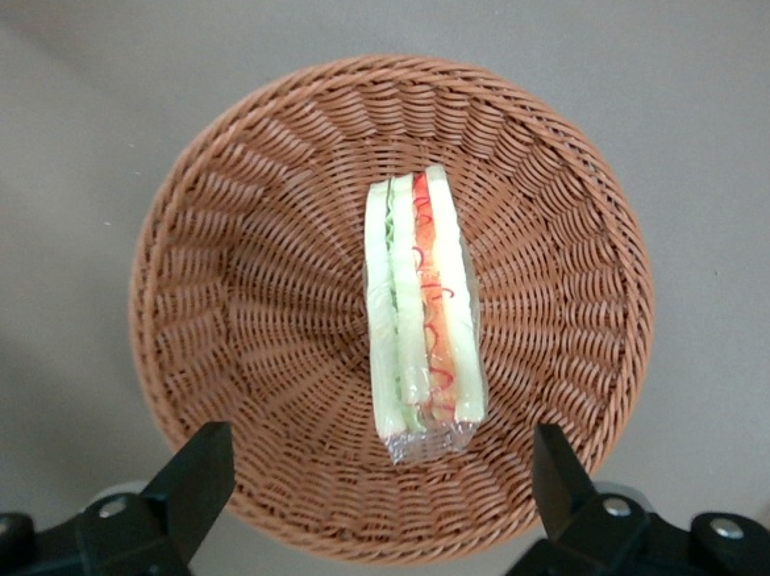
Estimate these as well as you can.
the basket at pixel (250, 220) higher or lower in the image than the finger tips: Higher
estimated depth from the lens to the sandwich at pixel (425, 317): 9.2 inches
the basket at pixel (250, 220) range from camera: 12.7 inches
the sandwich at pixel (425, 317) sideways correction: Right by 0.5 inches
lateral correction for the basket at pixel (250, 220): Left
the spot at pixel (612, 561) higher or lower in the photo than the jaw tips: Lower
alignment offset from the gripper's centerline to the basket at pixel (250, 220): Left by 3.8 inches, up by 2.2 inches
